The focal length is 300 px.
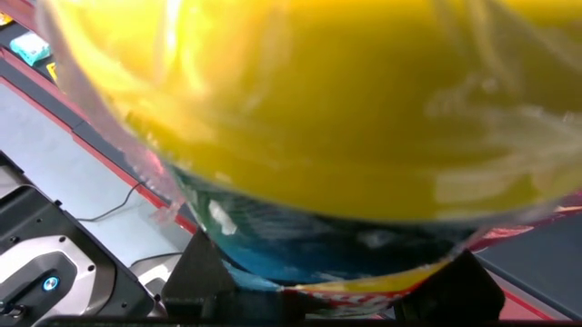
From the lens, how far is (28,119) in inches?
53.90

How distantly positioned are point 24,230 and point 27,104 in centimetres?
138.8

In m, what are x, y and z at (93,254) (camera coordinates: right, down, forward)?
(-0.271, 0.124, 0.409)

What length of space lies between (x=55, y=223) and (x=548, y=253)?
1.824ft

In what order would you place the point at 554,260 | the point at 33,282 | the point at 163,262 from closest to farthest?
the point at 554,260 < the point at 33,282 < the point at 163,262

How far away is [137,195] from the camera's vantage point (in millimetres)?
1214

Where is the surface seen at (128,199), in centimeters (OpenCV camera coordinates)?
(-65.7, 14.0, 121.0)

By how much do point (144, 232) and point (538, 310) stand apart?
121.4 cm

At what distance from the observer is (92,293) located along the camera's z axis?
38.3 cm

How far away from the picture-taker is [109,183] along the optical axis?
1.242 m

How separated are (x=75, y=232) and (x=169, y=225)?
781mm

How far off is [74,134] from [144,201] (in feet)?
1.528

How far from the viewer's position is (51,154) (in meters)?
1.299

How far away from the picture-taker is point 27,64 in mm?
891

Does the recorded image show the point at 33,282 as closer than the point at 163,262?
Yes

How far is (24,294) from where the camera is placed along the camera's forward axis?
0.366m

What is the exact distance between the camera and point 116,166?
3.981 feet

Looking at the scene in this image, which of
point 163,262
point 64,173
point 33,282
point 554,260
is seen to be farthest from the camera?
point 64,173

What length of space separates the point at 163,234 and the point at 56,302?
0.808m

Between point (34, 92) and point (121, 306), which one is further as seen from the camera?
point (34, 92)

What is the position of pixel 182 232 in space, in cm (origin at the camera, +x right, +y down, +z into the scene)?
(-41.5, 26.2, 114.5)

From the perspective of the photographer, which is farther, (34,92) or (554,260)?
(34,92)

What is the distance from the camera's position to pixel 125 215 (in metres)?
1.191
